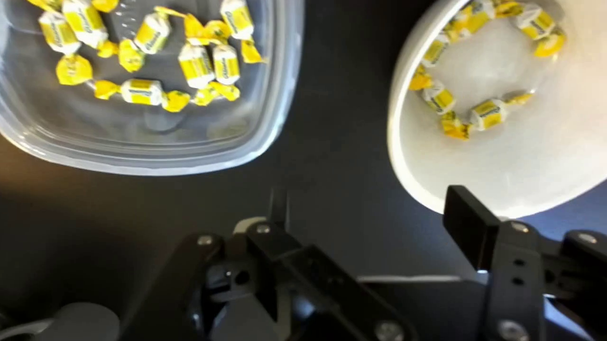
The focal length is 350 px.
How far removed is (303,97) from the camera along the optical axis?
0.259 m

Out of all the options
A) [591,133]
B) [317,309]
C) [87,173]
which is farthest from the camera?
[87,173]

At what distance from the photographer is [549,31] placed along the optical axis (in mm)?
223

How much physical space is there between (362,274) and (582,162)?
22.8 centimetres

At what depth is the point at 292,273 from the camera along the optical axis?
8.9 cm

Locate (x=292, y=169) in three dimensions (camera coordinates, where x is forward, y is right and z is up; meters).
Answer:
(0.294, -0.011, 0.002)

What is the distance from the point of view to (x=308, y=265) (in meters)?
0.093

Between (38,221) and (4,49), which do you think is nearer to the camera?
(4,49)

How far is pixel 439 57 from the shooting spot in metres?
0.238

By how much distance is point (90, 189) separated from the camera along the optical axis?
0.950ft

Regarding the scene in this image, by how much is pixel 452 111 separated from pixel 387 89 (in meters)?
0.050

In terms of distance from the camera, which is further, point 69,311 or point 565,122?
point 69,311

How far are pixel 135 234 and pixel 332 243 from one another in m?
0.186

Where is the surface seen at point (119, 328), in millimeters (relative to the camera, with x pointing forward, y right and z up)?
(393, -210, -177)

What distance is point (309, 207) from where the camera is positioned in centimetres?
31.9

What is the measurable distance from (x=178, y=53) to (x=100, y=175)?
0.127 metres

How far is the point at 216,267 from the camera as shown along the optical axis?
108 mm

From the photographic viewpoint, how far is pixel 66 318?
34.3 cm

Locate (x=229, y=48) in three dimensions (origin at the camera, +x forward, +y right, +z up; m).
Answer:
(0.222, -0.049, 0.079)

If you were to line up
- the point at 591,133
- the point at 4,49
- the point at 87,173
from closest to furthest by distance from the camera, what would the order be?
the point at 4,49 → the point at 591,133 → the point at 87,173

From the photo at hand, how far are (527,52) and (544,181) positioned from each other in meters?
0.089

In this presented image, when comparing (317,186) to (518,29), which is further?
(317,186)

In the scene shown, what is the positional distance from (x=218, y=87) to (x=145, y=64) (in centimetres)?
4.9
